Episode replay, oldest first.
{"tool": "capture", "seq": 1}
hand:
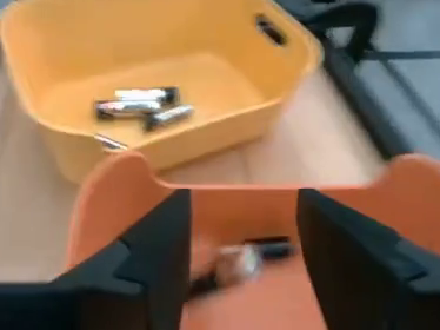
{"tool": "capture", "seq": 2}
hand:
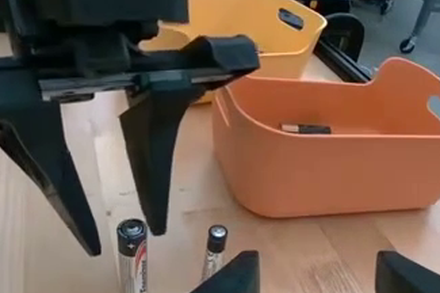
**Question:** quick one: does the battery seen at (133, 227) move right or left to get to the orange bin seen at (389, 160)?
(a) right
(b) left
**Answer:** a

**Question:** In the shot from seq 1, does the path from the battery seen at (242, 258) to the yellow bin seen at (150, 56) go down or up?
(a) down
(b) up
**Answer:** b

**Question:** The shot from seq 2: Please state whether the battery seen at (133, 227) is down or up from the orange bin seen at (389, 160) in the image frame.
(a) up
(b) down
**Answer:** b

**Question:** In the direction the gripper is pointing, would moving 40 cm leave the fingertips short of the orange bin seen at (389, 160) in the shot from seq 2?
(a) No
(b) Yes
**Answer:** a

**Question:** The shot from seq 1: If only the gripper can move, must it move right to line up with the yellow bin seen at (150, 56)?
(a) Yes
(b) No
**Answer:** b

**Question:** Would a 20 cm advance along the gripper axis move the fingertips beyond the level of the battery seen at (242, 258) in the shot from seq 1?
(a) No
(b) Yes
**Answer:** b

